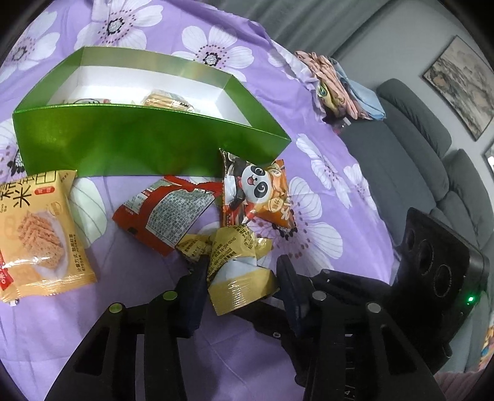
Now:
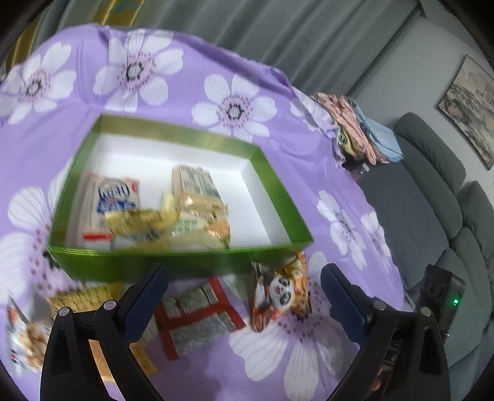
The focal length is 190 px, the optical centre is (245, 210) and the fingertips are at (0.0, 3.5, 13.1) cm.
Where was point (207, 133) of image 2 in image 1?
[182, 60]
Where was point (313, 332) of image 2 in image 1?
[301, 254]
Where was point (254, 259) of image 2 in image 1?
[223, 148]
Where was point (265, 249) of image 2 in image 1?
[234, 127]
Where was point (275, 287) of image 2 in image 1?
[247, 178]
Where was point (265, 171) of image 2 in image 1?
[238, 93]
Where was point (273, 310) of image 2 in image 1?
[247, 205]
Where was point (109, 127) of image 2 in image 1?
[89, 57]
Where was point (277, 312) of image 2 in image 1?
[252, 207]
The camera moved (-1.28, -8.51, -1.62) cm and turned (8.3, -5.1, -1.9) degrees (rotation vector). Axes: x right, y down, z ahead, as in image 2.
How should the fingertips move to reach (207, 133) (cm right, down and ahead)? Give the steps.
Same point in image 1: (182, 60)
Lens distortion: too large to triangulate
Depth ~ 27.0 cm
Right of the camera ~ -5.8 cm
Down from the camera ~ -11.7 cm
Offset = (right, down, depth) - fingertips = (-5.8, -11.7, 27.0) - (0.0, 3.5, 13.1) = (-5.8, -15.2, 13.9) cm
Between the fingers? no
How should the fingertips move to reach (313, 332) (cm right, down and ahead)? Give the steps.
Same point in image 1: (301, 254)
Lens distortion: too large to triangulate
Depth ~ 20.9 cm
Right of the camera ~ 9.3 cm
Down from the camera ~ 16.8 cm
Offset = (right, down, depth) - fingertips = (9.3, 16.8, 20.9) - (0.0, 3.5, 13.1) = (9.3, 13.3, 7.8) cm
Between the fingers? no
